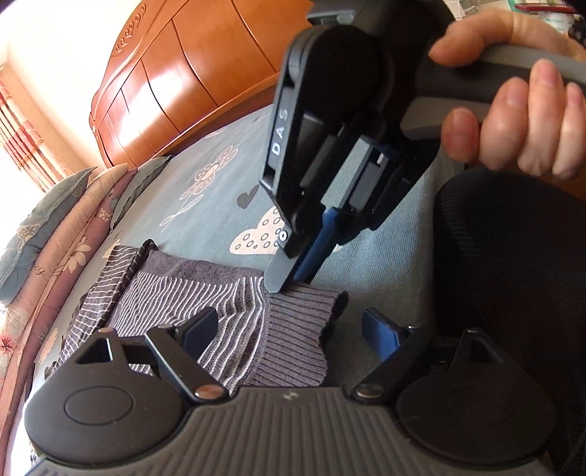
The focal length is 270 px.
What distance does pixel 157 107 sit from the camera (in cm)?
90.7

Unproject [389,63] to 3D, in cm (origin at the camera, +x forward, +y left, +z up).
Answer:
(9.5, -4.4, 8.1)

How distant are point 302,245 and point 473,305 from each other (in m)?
0.110

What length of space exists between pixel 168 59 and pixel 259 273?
3.088 ft

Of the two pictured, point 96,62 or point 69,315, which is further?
point 96,62

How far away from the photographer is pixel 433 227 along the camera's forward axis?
0.183 metres

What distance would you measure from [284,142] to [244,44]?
716mm

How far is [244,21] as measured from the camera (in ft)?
1.759

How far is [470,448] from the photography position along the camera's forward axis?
3.4 centimetres

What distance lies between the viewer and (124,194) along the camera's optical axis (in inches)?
38.25

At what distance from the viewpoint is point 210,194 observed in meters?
0.446

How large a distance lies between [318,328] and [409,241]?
0.293ft

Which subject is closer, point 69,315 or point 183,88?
point 69,315

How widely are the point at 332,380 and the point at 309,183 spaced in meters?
0.107

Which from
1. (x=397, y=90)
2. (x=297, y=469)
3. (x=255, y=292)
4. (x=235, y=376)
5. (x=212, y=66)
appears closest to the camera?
(x=297, y=469)

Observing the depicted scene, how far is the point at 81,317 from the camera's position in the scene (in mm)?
416

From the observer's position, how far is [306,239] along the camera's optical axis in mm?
147

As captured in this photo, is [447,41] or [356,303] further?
[356,303]

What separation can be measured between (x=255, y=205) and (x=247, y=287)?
5.36 inches

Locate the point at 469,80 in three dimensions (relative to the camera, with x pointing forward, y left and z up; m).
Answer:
(0.080, -0.076, 0.071)

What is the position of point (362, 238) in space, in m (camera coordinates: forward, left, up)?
(0.206, -0.056, 0.007)

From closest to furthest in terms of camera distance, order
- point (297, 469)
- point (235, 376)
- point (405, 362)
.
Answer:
point (297, 469)
point (405, 362)
point (235, 376)

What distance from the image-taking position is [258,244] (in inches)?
10.73
